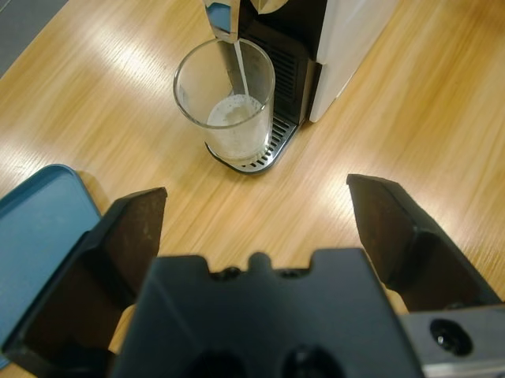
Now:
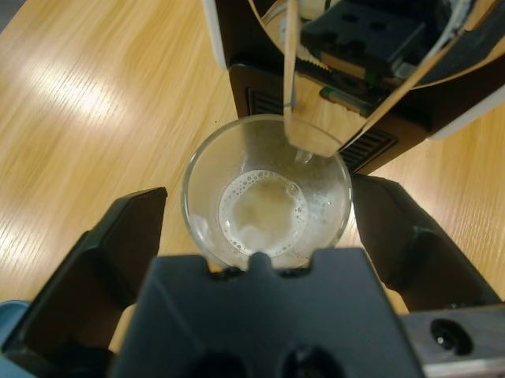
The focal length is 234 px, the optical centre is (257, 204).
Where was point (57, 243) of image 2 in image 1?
[96, 135]
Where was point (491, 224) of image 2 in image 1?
[424, 179]
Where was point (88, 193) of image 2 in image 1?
[122, 105]
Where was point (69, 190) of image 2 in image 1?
[110, 101]
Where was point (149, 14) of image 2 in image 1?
out of view
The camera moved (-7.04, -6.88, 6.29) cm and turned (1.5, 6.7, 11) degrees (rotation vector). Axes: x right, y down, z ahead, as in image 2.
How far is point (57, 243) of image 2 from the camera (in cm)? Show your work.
In image 1: (96, 135)
Lens distortion: small
Without the rotation = (96, 135) rotated by (-1.5, -6.7, -11) degrees = (42, 173)
Parallax in y = 173 - 243 = -70 px
Pixels from centre = 173 - 204 = -31 px
Depth = (focal length * move down - pixels from centre * move ahead) / parallax = (234 * (-6.88) - (-31) * 6.29) / (-70) = (-1609.92 - (-194.99)) / (-70) = -1414.93 / (-70) = 20.2 cm
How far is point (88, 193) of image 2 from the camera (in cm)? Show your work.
In image 1: (122, 105)
Lens distortion: small
Without the rotation = (122, 105) rotated by (-1.5, -6.7, -11) degrees = (67, 136)
Parallax in y = 136 - 193 = -57 px
Pixels from centre = 136 - 204 = -68 px
Depth = (focal length * move down - pixels from centre * move ahead) / parallax = (234 * (-6.88) - (-68) * 6.29) / (-57) = (-1609.92 - (-427.72)) / (-57) = -1182.2 / (-57) = 20.7 cm
